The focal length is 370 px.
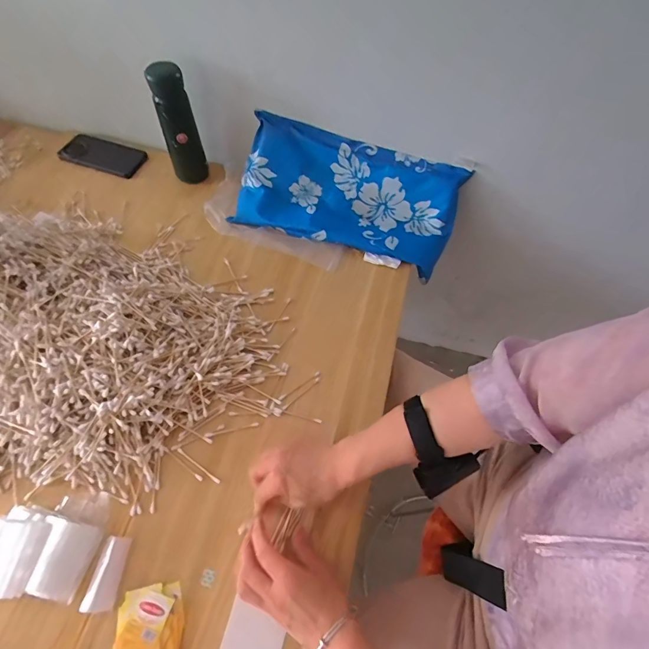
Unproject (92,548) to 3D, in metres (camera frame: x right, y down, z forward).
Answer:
(-0.248, 0.240, 0.397)

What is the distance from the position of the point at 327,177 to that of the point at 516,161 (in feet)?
0.963

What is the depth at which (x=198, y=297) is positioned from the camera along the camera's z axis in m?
0.552

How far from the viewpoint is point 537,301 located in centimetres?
68.8

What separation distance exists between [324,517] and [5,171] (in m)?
0.792

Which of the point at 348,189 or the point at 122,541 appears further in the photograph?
the point at 348,189

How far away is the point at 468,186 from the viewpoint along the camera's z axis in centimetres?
54.8

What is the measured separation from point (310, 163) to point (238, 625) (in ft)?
2.045

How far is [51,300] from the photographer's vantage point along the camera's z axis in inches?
19.53

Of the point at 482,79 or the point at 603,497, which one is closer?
the point at 603,497

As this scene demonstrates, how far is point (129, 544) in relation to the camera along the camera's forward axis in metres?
0.411

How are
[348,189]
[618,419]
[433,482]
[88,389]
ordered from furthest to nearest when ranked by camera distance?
[348,189], [88,389], [433,482], [618,419]

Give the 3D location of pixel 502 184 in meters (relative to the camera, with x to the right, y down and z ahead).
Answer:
(0.242, -0.190, 0.505)

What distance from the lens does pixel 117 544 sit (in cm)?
40.3

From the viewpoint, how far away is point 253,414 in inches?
19.24

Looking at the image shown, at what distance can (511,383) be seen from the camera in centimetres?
33.0

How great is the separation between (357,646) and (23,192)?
0.814 m

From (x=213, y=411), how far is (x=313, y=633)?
0.858 feet

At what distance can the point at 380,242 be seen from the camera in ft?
1.956

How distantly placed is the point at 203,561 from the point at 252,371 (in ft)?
0.743

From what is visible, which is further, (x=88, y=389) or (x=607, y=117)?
(x=88, y=389)

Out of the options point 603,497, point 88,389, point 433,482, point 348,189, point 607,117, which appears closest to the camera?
point 603,497

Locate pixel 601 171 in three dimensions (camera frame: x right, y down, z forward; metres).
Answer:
(0.288, -0.159, 0.387)
